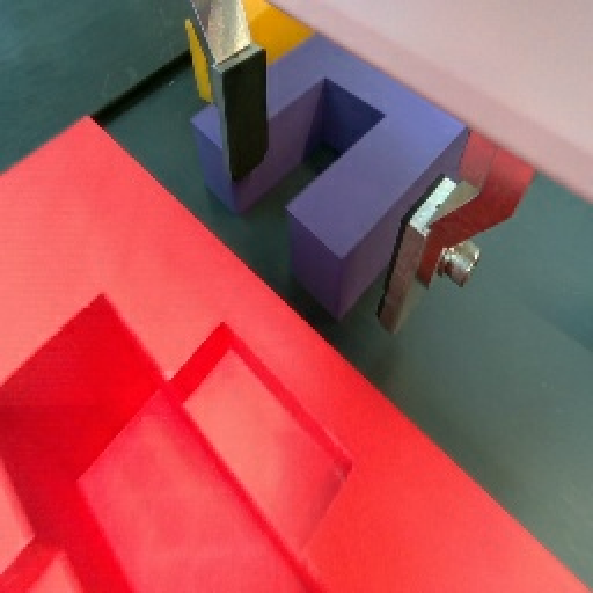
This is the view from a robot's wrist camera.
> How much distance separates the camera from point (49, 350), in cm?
9.4 centimetres
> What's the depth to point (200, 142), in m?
0.177 metres
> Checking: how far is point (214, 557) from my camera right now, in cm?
10.8 centimetres
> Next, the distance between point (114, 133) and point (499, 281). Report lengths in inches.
9.0 inches
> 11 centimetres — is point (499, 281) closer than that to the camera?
no
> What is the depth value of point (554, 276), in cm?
15.7 centimetres
